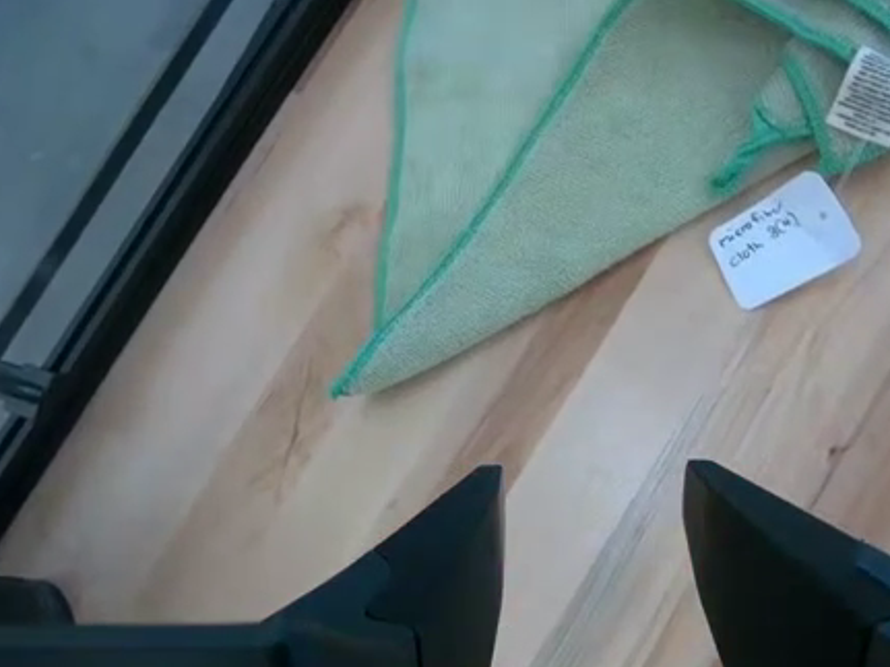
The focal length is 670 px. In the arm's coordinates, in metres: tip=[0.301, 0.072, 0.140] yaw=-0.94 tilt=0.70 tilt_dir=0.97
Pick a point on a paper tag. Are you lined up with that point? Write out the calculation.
Paper tag: at (791, 238)
Spot straight below the gripper: (669, 544)
Error right in the picture ≈ 0.055 m
Error up in the picture ≈ 0.113 m
Picture right, in the arm's axes = (cos(yaw), sin(yaw)) = (cos(-0.94), sin(-0.94)) = (0.590, -0.808)
Picture up, in the arm's axes = (-sin(yaw), cos(yaw)) = (0.808, 0.590)
Move = error right × picture right + error up × picture up = 0.055 × (0.590, -0.808) + 0.113 × (0.808, 0.590) = (0.124, 0.022) m
Target = tip + move = (0.301, 0.072) + (0.124, 0.022) = (0.425, 0.094) m
Length of the move = √(0.124² + 0.022²) = 0.126 m
Lined up (within 0.02 m)? 0.126 ≥ 0.02, so no
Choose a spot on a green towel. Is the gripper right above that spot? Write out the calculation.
Green towel: at (597, 112)
Spot straight below the gripper: (669, 544)
Error right in the picture ≈ -0.017 m
Error up in the picture ≈ 0.188 m
Picture right, in the arm's axes = (cos(yaw), sin(yaw)) = (cos(-0.94), sin(-0.94)) = (0.590, -0.808)
Picture up, in the arm's axes = (-sin(yaw), cos(yaw)) = (0.808, 0.590)
Move = error right × picture right + error up × picture up = -0.017 × (0.590, -0.808) + 0.188 × (0.808, 0.590) = (0.142, 0.125) m
Target = tip + move = (0.301, 0.072) + (0.142, 0.125) = (0.443, 0.197) m
Length of the move = √(0.142² + 0.125²) = 0.189 m
Lined up (within 0.02 m)? 0.189 ≥ 0.02, so no
